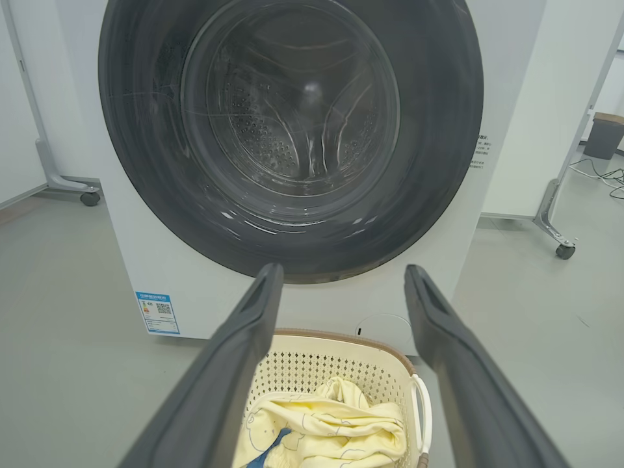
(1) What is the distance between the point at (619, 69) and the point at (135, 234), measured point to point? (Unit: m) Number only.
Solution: 3.581
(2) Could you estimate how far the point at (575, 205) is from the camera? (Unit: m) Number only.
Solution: 1.470
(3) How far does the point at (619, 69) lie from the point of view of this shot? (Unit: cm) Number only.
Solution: 230.1
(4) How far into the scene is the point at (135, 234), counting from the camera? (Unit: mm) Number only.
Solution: 547
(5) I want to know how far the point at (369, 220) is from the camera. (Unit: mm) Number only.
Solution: 466
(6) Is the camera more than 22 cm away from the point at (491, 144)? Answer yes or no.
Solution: Yes
